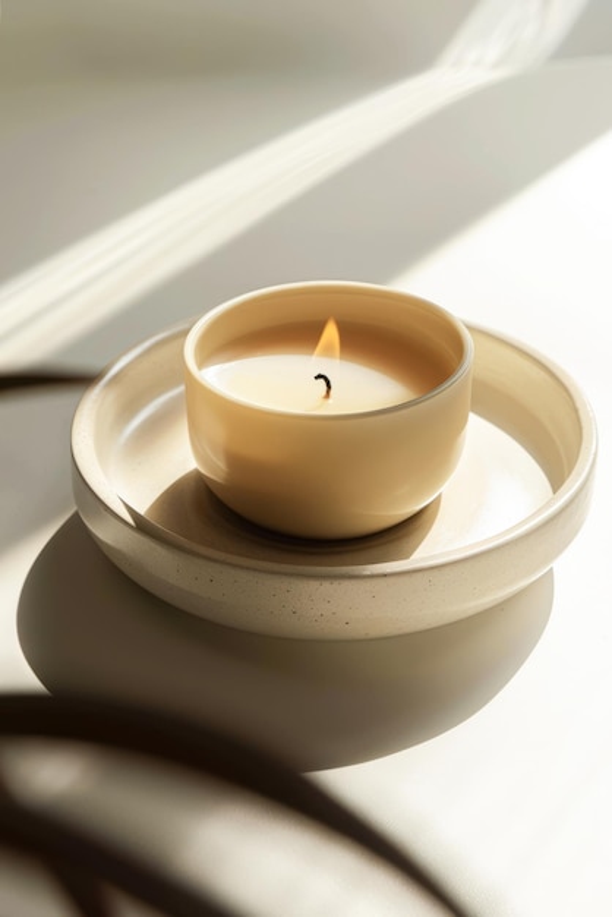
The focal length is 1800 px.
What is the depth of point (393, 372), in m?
0.593
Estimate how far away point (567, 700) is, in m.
0.546
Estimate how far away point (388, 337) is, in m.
0.604
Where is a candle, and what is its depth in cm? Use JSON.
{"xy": [328, 405], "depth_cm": 57.2}
